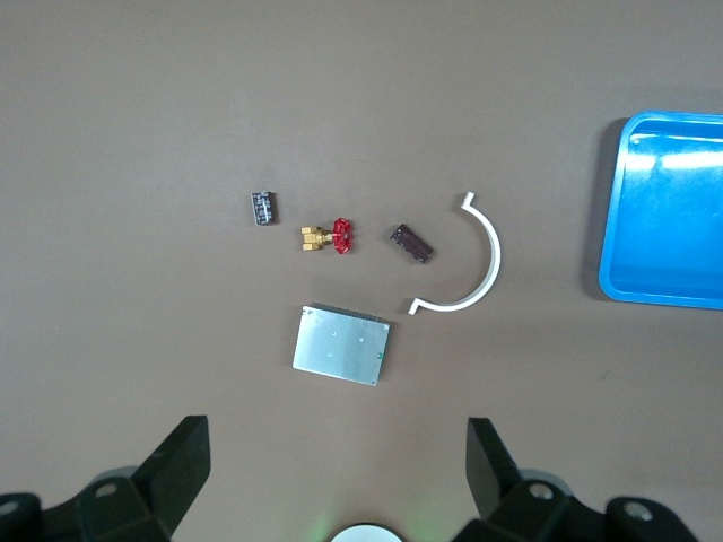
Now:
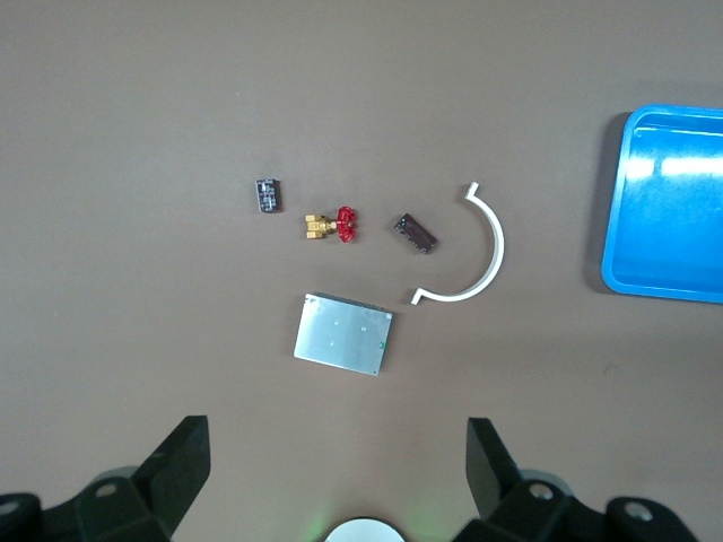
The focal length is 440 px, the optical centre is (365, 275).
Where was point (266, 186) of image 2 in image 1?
[261, 199]
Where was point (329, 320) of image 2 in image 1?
[327, 331]
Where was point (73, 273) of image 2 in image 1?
[72, 288]
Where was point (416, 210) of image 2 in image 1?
[412, 220]
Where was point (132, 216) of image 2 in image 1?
[129, 230]
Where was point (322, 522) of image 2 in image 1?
[324, 528]
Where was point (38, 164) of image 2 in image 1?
[34, 179]
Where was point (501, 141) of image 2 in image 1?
[496, 150]
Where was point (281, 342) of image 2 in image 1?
[280, 353]
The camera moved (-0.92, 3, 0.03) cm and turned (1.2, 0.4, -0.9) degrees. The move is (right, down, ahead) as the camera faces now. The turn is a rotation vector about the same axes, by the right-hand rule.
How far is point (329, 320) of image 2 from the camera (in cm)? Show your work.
In image 1: (327, 331)
Lens distortion: small
Corrected for the turn = (327, 331) rotated by (-1.2, -0.4, 0.9) degrees = (323, 340)
Shift in y = 340 − 320 = 20 px
Pixels from centre = 340 − 275 = 65 px
Depth = (focal length × move down − pixels from centre × move ahead) / shift = (440 × 3 − 65 × 0.03) / 20 = (1320 − 1.95) / 20 = 1318.05 / 20 = 65.9 cm
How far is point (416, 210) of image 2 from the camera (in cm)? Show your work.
In image 1: (412, 220)
Lens distortion: small
Corrected for the turn = (412, 220) rotated by (-1.2, -0.4, 0.9) degrees = (410, 230)
Shift in y = 230 − 210 = 20 px
Pixels from centre = 230 − 275 = -45 px
Depth = (focal length × move down − pixels from centre × move ahead) / shift = (440 × 3 − (-45) × 0.03) / 20 = (1320 − (-1.35)) / 20 = 1321.35 / 20 = 66.1 cm
